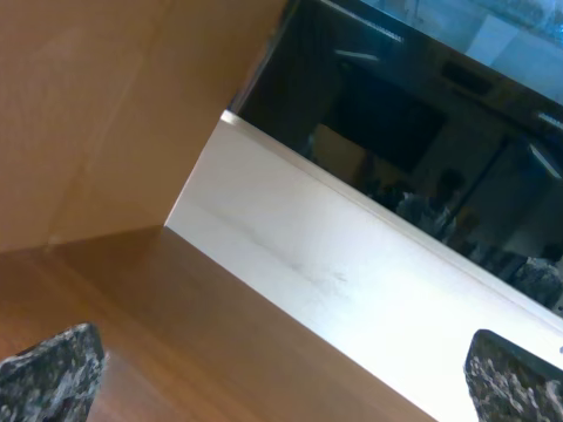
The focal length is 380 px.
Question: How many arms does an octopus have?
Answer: An octopus has eight arms.

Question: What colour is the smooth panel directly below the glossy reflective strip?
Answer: It is white.

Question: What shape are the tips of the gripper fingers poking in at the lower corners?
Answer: Blunt, with rounded corners

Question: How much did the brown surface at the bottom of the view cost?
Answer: I can't tell its price from a photo.

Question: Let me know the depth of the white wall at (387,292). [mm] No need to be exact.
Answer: 981

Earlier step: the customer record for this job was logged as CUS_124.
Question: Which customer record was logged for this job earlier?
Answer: The customer record logged was CUS_124.

